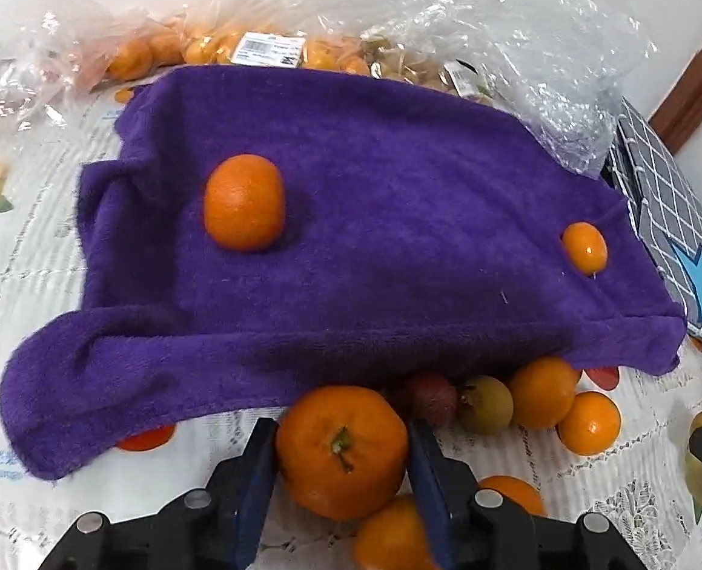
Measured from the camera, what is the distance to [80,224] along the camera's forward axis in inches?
4.78

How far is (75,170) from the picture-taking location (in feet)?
0.578

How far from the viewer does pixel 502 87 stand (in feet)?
0.902

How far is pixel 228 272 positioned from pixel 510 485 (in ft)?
0.462

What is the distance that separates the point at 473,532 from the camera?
0.065 meters

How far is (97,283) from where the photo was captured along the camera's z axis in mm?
102

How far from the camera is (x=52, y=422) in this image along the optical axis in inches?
3.32

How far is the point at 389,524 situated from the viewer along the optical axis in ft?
0.301

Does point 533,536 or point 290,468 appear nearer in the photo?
point 533,536

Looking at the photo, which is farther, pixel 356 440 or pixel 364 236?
pixel 364 236

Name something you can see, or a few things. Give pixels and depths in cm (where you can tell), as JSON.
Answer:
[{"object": "big orange", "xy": [341, 452], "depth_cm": 9.5}, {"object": "purple towel", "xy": [378, 229], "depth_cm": 19.2}, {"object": "bags", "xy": [439, 16]}]

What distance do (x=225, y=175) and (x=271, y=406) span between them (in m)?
0.092

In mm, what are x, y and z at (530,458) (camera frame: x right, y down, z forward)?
(83, 76, 142)

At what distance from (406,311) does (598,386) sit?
0.130 meters

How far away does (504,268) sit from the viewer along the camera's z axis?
201 mm

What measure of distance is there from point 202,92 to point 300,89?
6.5cm

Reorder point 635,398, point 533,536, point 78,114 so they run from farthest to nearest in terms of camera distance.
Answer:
1. point 78,114
2. point 635,398
3. point 533,536

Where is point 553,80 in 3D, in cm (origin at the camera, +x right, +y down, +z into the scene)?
(18.7, -19.7, 27.2)
